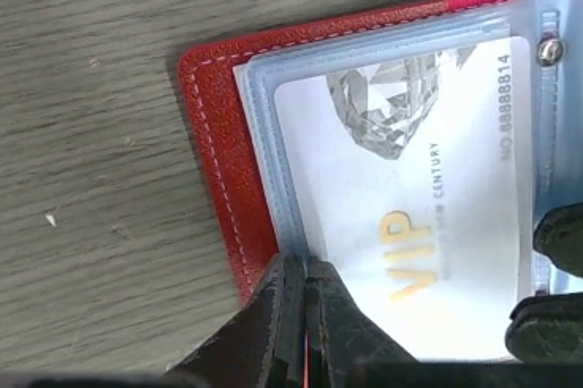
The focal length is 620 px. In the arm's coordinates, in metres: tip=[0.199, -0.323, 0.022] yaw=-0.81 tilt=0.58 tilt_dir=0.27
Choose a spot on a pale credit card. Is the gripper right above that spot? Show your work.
Pale credit card: at (412, 167)
Spot straight below the gripper: (291, 257)
Error right in the picture ~ 0.026 m
Error up in the picture ~ 0.025 m
Picture right, in the arm's axes = (cos(yaw), sin(yaw)) = (cos(-0.81), sin(-0.81)) = (0.689, -0.724)
Picture up, in the arm's axes = (-sin(yaw), cos(yaw)) = (0.724, 0.689)
Move = error right * picture right + error up * picture up = 0.026 * (0.689, -0.724) + 0.025 * (0.724, 0.689) = (0.036, -0.002) m
Goal = tip + move = (0.199, -0.323) + (0.036, -0.002) = (0.235, -0.325) m
Length of the move = sqrt(0.036**2 + (-0.002)**2) = 0.036 m
Lined up (within 0.02 m)? 0.036 >= 0.02, so no
